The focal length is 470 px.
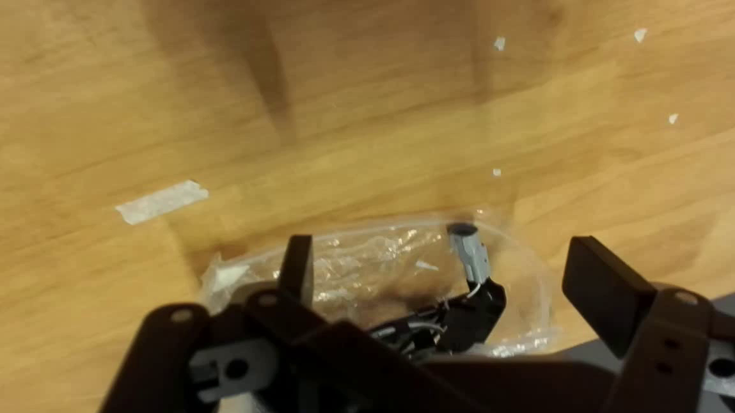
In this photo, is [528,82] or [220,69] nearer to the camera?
[220,69]

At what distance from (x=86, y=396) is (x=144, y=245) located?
5.64 inches

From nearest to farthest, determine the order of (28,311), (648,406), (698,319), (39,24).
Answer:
(648,406) < (698,319) < (39,24) < (28,311)

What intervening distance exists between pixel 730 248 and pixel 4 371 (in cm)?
50.6

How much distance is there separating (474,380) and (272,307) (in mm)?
48

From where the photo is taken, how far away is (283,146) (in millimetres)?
217

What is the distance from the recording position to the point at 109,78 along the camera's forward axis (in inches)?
7.00

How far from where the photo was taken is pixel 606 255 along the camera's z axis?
142 mm

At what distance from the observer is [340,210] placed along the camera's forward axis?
251 millimetres

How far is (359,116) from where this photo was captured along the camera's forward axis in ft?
0.71

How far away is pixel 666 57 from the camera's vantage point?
234 millimetres

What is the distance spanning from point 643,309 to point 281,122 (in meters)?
0.15

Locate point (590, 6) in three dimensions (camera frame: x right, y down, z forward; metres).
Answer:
(0.097, -0.087, 0.207)

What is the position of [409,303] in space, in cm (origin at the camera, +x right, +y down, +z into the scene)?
(2.8, 6.6, 31.8)

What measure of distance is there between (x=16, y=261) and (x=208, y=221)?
0.09m

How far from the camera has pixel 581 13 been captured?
0.21 metres

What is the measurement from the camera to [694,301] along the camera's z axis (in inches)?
4.55

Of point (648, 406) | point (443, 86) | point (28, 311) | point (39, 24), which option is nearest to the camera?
point (648, 406)

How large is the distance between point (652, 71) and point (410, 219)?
14.3 cm

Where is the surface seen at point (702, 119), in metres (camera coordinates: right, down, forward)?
(0.189, -0.049, 0.269)

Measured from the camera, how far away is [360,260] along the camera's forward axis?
280 mm

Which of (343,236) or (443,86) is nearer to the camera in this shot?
(443,86)

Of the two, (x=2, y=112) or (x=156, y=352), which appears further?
(x=2, y=112)
